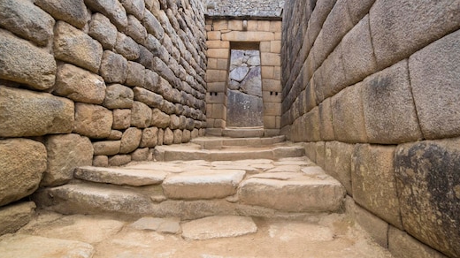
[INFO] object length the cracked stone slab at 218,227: 39 centimetres.
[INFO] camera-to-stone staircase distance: 161 centimetres.
